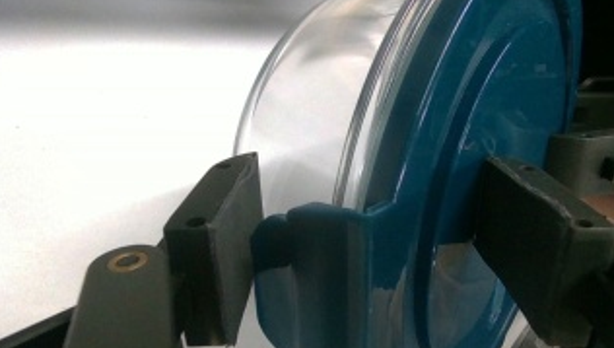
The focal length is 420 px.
Depth to the spot at [74, 170], please. Answer in inches. A rough figure will do.
=> Around 6 inches.
Please determine how far apart the spot at [84, 315] and the spot at [488, 168] are. Answer in inches. A rough figure will do.
=> Around 3 inches.
Tell me the distance between the camera and the spot at [84, 175]. Answer in inches. A rough figure will do.
=> Around 6 inches.
Check whether the distance from the camera to the spot at [84, 315] exceeds 1.4 inches. (yes/no)
=> Yes.
